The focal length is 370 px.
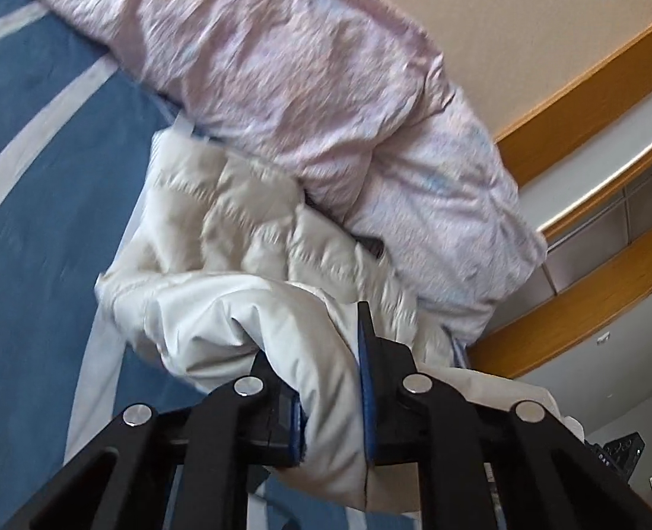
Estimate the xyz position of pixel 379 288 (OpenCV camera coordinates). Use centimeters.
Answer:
(6.7, 3.0, 45.0)

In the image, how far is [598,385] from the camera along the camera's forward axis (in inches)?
80.72

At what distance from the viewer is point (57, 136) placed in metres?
0.248

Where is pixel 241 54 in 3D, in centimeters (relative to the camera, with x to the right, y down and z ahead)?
(-10.6, -25.3, 38.3)

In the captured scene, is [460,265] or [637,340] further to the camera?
[637,340]

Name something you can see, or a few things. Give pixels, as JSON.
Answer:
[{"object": "cream jacket", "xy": [241, 264]}]

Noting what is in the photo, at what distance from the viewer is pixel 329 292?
1.208ft

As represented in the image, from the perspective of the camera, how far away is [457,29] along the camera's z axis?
1.719 ft

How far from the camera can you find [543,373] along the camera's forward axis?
1667mm

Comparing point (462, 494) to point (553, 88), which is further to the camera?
point (553, 88)

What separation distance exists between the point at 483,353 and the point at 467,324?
44.45 inches

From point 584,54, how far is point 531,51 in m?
0.147

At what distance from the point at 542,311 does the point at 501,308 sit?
0.270m

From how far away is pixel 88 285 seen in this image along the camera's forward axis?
0.229m

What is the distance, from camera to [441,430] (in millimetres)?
65

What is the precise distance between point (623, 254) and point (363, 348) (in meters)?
2.049

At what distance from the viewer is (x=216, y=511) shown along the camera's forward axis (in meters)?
0.048

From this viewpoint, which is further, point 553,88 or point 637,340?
point 637,340
